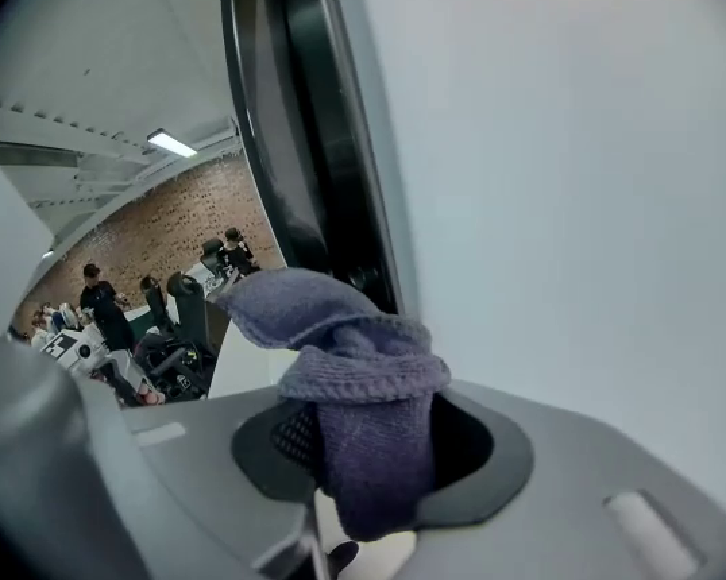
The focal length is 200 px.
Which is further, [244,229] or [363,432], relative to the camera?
[244,229]

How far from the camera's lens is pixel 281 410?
6.9 centimetres

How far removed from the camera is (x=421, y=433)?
0.243 ft

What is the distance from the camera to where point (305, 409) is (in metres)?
0.074

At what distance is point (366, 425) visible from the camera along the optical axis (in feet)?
0.241

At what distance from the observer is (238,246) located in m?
2.440

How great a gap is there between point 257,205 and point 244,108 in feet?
12.461

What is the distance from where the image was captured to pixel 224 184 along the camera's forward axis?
2906mm

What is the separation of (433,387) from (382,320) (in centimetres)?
3.5

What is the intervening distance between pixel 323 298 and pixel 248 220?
3968 mm

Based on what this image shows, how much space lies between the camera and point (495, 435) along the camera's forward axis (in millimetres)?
50

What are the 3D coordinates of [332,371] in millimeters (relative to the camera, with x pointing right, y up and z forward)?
(-12, -31, 76)

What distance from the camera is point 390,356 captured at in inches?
3.22

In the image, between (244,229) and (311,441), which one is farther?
(244,229)

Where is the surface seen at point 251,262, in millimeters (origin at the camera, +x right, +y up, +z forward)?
(-1503, 353, 2585)

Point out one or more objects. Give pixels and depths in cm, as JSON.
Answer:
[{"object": "cloth", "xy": [351, 382], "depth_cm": 7.3}]

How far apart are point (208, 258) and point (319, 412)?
320.9 cm

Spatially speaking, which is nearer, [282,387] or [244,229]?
[282,387]
